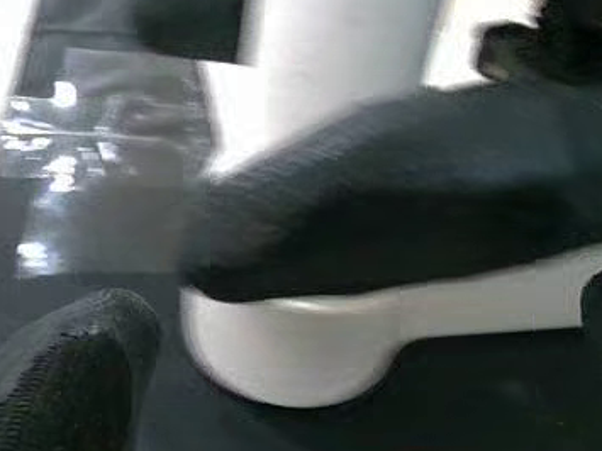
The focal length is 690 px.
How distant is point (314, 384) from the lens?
153mm

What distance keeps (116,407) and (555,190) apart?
58 millimetres

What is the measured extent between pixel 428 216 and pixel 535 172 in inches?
0.54

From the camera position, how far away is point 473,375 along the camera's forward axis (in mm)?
175

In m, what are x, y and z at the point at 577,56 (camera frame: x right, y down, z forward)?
(0.045, -0.027, 0.110)

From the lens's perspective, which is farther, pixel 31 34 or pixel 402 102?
pixel 31 34

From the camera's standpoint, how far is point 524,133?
84mm

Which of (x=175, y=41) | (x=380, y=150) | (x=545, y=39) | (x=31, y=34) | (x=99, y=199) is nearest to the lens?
(x=380, y=150)

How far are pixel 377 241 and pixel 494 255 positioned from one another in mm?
15

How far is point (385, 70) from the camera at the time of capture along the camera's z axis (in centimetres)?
10.5

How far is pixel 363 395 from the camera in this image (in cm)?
16.7

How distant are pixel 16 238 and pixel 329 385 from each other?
101mm

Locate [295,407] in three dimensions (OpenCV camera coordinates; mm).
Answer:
(-1, 43, 161)

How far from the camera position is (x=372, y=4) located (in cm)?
10.4

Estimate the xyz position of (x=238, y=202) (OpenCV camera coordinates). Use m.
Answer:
(-0.008, -0.003, 0.085)

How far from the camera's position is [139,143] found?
0.804 feet

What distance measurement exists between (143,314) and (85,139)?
163mm

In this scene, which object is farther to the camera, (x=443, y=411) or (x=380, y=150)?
(x=443, y=411)

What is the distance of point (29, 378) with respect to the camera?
0.07 m

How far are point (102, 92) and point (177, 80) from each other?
1.25 inches

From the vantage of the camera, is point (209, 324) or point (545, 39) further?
point (209, 324)

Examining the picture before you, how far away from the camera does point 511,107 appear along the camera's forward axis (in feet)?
0.28

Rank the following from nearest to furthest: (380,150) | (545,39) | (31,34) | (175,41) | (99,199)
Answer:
(380,150), (545,39), (175,41), (99,199), (31,34)
